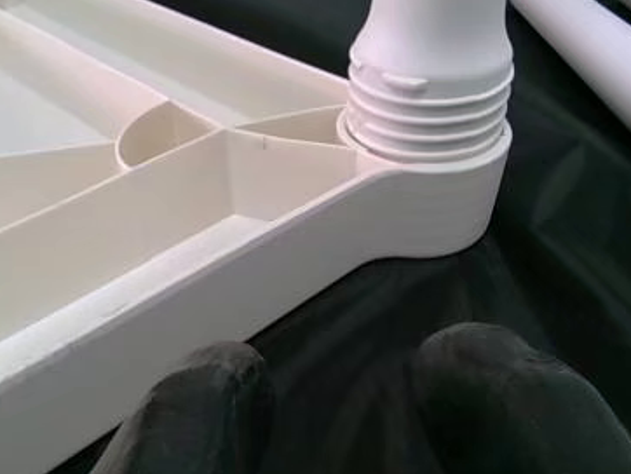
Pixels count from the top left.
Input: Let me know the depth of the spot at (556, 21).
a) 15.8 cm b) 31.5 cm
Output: b) 31.5 cm
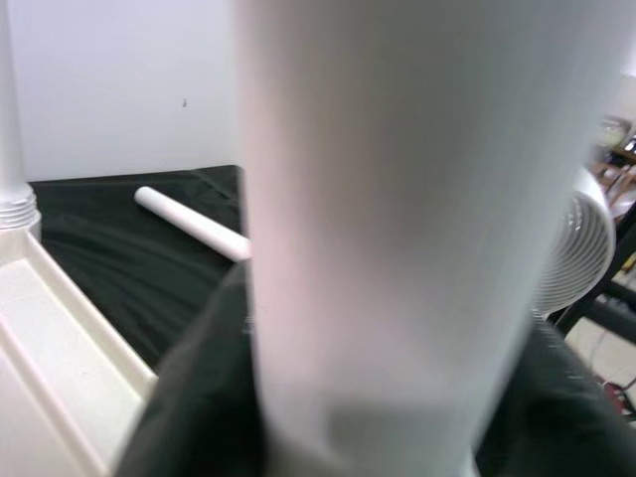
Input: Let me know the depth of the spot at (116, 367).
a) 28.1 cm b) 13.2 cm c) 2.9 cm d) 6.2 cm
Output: a) 28.1 cm
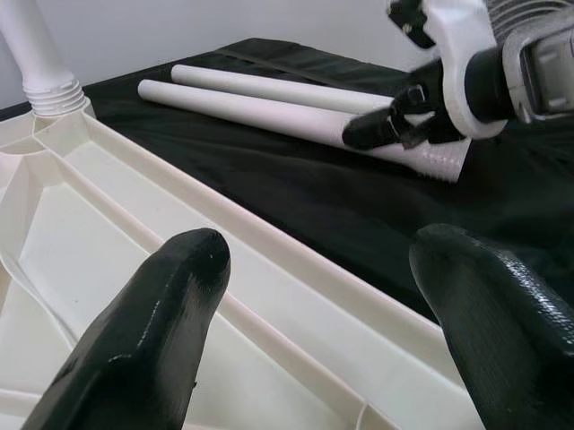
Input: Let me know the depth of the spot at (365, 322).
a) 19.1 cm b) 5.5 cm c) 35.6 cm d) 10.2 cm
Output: a) 19.1 cm
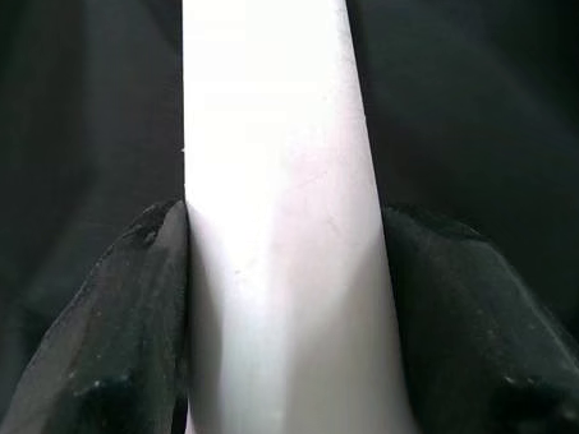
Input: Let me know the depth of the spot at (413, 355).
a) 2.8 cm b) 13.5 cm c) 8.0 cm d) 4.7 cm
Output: c) 8.0 cm
